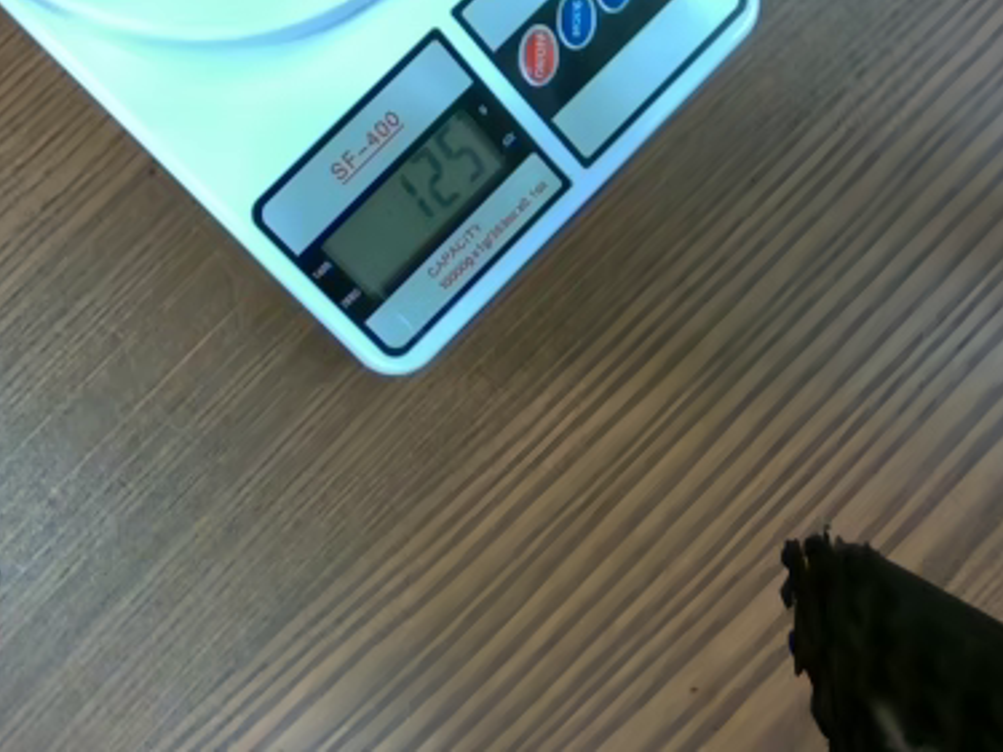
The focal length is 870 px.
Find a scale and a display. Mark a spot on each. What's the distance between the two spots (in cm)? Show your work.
Scale: pixel (394, 65), depth: about 22.1 cm
Display: pixel (418, 202), depth: about 22.7 cm
Gap across the image: about 3.5 cm
Depth gap = 22.7 - 22.1 = 0.6 cm
Straight-line distance = sqrt(gap across the image^2 + depth gap^2) = sqrt(3.5^2 + 0.6^2) = 3.6 cm
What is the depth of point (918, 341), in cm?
27.0
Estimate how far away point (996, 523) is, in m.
0.276
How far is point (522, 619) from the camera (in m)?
0.255
